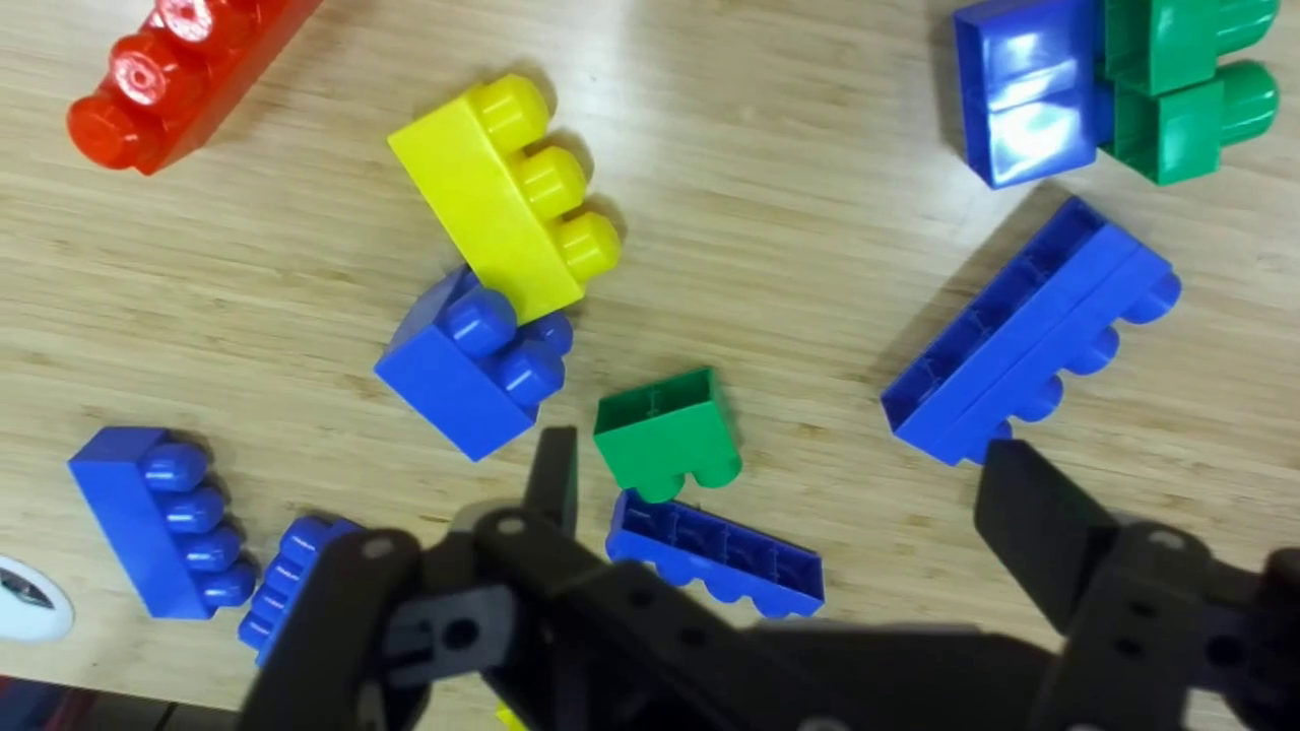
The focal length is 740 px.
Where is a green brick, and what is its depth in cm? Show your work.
Location: (665, 424)
Opposite edges: (606, 459), (734, 420)
Apparent size = sqrt((734 - 606)^2 + (459 - 420)^2) = 134 px
Real size: about 6.6 cm
Depth = focal length * real size / apparent size = 740 * 6.6 / 134 = 36.4 cm
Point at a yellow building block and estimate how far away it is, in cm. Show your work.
Location: (499, 191)
Opposite edges: (454, 100), (571, 302)
Apparent size = sqrt((571 - 454)^2 + (302 - 100)^2) = 233 px
Real size: about 9.2 cm
Depth = focal length * real size / apparent size = 740 * 9.2 / 233 = 29.2 cm
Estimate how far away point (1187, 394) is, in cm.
37.0
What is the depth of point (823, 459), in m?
0.40
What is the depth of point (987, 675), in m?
0.09
